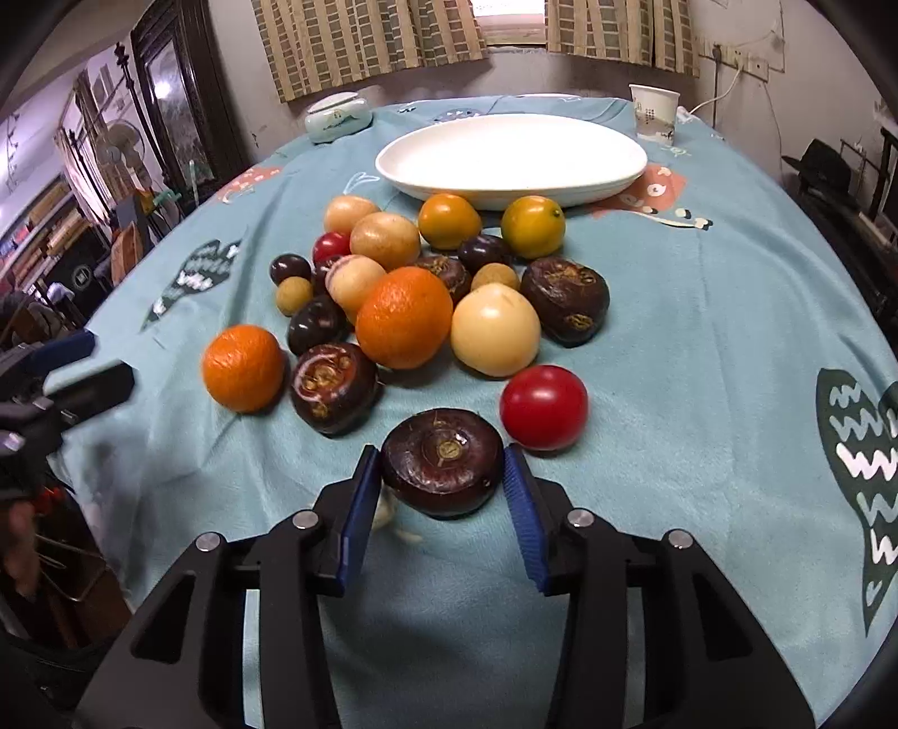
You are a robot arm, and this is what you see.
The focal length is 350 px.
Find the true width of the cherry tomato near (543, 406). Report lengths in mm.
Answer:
32 mm
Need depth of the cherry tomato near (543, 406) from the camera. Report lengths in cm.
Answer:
11 cm
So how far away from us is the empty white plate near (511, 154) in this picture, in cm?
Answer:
31 cm
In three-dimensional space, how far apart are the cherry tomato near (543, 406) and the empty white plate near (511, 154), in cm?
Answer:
31 cm
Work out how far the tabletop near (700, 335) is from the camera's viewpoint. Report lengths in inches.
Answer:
6 in
